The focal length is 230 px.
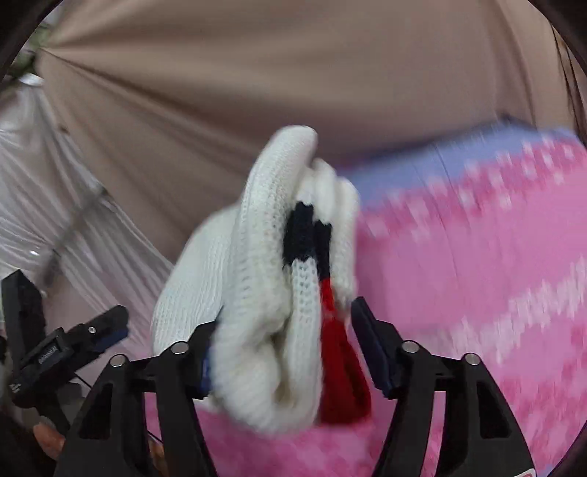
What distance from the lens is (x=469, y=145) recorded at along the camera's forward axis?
36.3 centimetres

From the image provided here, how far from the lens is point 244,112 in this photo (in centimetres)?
46.5

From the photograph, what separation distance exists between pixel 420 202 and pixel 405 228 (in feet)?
0.220

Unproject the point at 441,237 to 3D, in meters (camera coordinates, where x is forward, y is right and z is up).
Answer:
(0.319, 0.244, 0.009)

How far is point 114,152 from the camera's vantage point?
1.768 feet

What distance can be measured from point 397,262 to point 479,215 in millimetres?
175

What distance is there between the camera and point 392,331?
0.270 ft

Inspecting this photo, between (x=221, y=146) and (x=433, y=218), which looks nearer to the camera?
(x=433, y=218)

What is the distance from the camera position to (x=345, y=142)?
524 millimetres

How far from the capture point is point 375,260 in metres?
0.374

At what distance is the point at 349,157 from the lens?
0.586 m

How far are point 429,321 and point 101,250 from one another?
92.1 cm

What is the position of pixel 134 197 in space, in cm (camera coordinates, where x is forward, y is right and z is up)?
(65.6, -57.5, 16.6)

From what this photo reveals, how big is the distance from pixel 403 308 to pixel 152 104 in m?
0.756

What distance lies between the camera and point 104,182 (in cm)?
55.7

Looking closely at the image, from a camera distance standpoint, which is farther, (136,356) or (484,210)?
(136,356)
